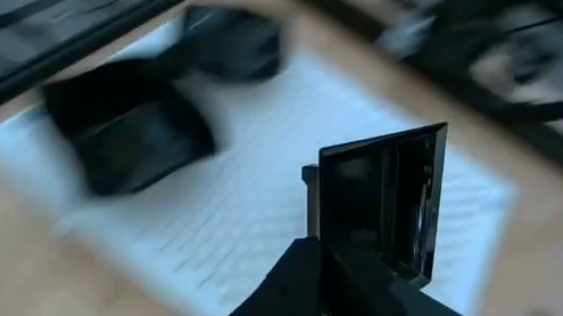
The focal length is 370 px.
Question: How far away does the spot at pixel (157,233) sit from the point where this was shot in centimetres? Round it. Format: JSON
Answer: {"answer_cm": 23}

Question: What depth would a depth sensor at the camera report for the spot at pixel (172,85) in centimetres? Round it. Format: JSON
Answer: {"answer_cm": 26}

Question: Give the depth of the spot at pixel (255,258) relative to the camera. (in centimetres) Round it. Format: JSON
Answer: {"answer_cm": 23}

Question: Guess how far the spot at pixel (548,55) is from the lens. (in centimetres) Round it. Format: JSON
Answer: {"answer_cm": 38}

Question: Measure how far the spot at pixel (166,186) and the spot at pixel (300,293) are from each other. (in centimetres) Round it. Format: JSON
Answer: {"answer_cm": 20}

Question: What's the distance between the spot at pixel (172,85) and the spot at pixel (292,122) in centimetres? Round it. Format: JSON
Answer: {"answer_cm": 10}

Question: Checking: how far is the spot at pixel (292,122) from my camera right now in centimetres? Round it. Format: JSON
Answer: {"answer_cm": 30}

